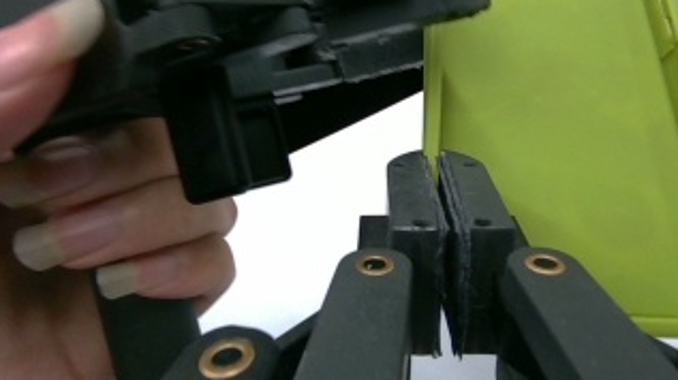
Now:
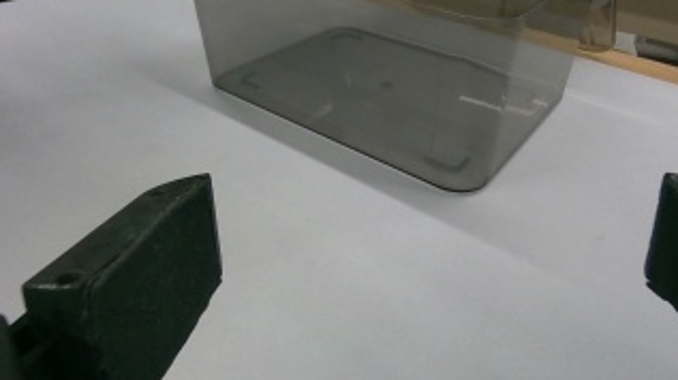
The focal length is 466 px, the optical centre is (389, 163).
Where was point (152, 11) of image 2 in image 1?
hidden
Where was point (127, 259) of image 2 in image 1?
on the gripper
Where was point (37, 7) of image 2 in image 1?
[367, 137]
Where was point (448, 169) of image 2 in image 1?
out of view
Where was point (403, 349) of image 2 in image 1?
out of view
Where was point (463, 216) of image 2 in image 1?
out of view
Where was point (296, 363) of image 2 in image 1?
out of view
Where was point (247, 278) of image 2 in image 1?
out of view
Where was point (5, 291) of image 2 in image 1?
out of view
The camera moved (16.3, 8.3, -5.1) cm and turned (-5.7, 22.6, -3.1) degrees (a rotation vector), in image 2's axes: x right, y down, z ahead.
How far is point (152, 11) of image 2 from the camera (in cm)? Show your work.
In image 1: hidden, so can't triangulate
Depth ≈ 46.8 cm
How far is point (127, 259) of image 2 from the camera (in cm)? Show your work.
In image 1: it moves with the camera, so can't triangulate
Depth ≈ 6.3 cm
